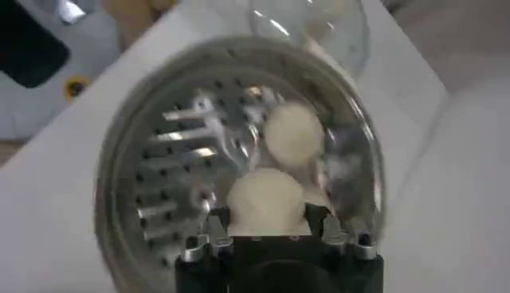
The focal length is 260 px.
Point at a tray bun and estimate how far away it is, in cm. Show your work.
Location: (292, 132)
Edge pixels: (279, 105), (308, 164)
Apparent size = √((308 - 279)² + (164 - 105)²) = 66 px
True size ≈ 8.0 cm
Distance from the camera = focal length × true size / apparent size = 260 × 8.0 / 66 = 31.5 cm
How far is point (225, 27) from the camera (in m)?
0.478
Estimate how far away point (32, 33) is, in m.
0.739
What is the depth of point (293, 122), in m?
0.299
